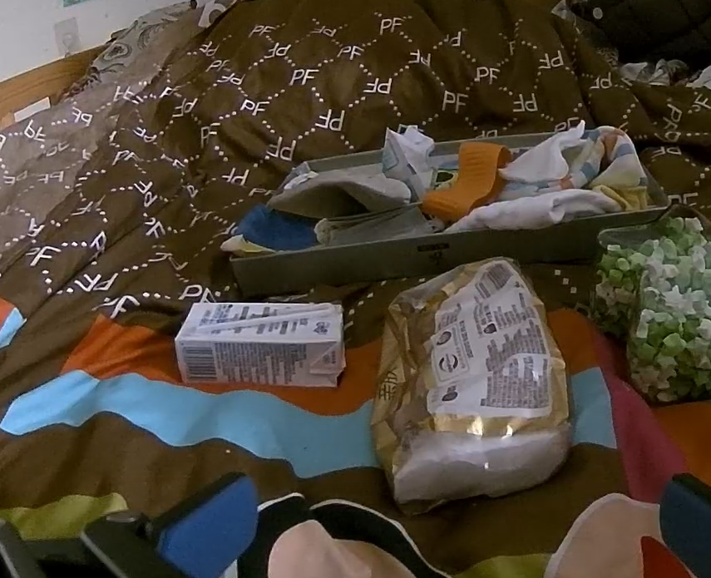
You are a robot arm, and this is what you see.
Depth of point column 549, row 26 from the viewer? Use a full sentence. The estimated depth of point column 549, row 26 from the camera is 0.906 meters.
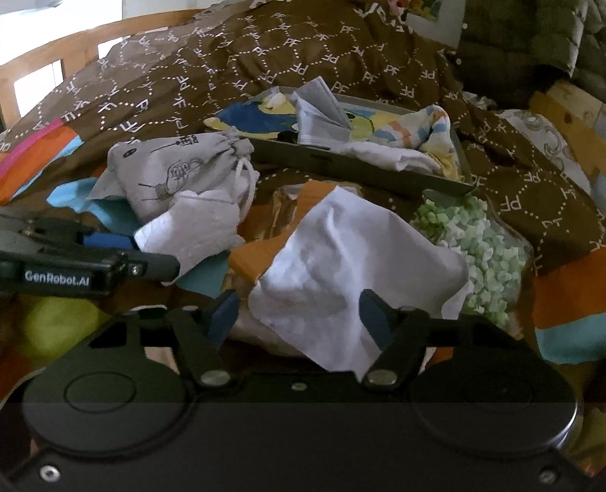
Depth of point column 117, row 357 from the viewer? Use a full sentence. The estimated depth of point column 117, row 357 from the camera is 0.053 meters.
